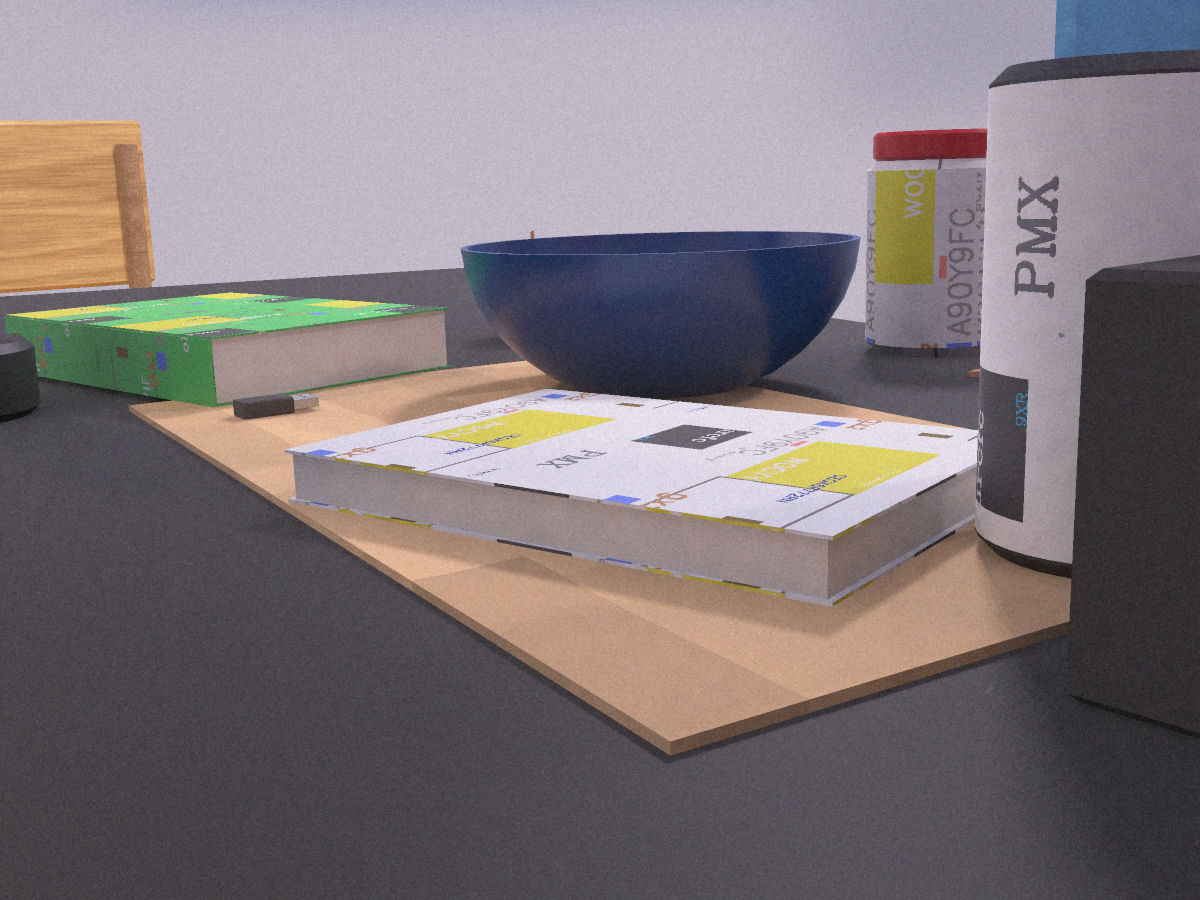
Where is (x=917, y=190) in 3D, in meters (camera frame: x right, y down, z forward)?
(0.166, -0.136, 0.674)

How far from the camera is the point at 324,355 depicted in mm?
636

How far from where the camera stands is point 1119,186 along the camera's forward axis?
0.940 ft

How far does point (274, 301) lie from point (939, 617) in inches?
21.75

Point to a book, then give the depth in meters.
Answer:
(233, 345), 0.598 meters

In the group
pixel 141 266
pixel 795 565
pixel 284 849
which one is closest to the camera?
pixel 284 849

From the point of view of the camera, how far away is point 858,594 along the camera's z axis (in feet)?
1.005

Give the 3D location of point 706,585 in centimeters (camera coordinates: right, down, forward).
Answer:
(2.6, 3.3, 31.6)

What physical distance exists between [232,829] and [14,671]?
100mm

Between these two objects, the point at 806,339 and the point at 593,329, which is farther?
the point at 806,339

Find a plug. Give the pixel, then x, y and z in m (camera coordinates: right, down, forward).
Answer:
(272, 405), at (-0.143, -0.019, 0.563)

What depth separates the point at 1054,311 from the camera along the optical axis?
0.300 meters

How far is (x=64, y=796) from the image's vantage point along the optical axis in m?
0.222

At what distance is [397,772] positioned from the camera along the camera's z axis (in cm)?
22.8

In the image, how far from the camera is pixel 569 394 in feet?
1.624

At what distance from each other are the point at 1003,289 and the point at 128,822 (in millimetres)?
226

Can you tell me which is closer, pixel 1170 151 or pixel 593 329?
pixel 1170 151

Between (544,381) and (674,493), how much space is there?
0.307 metres

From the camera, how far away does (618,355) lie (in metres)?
0.544
